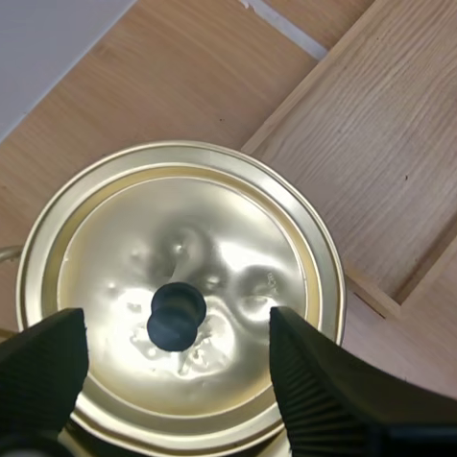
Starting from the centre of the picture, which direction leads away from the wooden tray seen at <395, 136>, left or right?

Left.

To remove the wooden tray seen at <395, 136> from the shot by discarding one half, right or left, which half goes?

Right.

